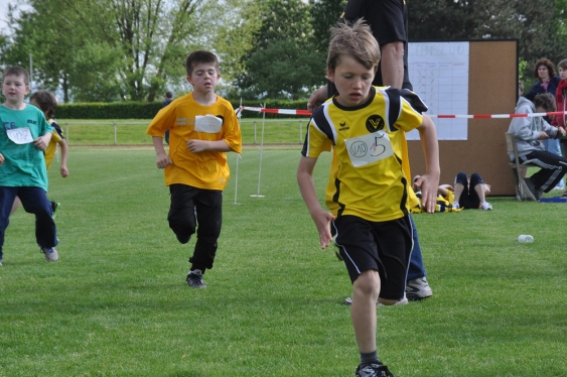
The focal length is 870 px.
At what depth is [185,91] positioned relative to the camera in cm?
6007

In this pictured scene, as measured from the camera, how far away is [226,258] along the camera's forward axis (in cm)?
798

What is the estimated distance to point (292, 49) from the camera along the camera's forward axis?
77517 millimetres

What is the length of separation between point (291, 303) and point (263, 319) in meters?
0.50

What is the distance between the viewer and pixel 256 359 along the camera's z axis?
14.5 feet

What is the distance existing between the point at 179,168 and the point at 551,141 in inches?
435

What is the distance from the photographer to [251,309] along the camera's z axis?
5.65m

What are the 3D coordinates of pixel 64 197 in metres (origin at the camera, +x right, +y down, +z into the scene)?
(-3.71, 0.15, 14.70)

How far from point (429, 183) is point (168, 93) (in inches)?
1060

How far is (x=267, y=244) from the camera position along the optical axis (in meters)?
8.89

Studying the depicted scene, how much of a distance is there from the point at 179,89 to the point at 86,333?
5566cm

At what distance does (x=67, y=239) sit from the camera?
948 cm

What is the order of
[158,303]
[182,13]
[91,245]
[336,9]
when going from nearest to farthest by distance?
[158,303] → [91,245] → [182,13] → [336,9]

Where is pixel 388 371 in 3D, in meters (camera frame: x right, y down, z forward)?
(0.47, 0.82, 3.92)

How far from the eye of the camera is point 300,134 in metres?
41.0

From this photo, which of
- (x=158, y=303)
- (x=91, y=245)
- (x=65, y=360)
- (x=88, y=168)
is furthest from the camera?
(x=88, y=168)

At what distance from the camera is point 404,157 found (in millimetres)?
4380

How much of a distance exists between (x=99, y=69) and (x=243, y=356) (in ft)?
176

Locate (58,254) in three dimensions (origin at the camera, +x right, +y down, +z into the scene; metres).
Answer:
(-2.17, 0.64, 8.36)

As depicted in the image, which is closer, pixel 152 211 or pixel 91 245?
pixel 91 245

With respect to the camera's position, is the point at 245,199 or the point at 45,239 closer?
the point at 45,239

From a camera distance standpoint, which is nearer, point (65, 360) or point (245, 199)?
point (65, 360)

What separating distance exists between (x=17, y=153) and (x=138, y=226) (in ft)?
9.69
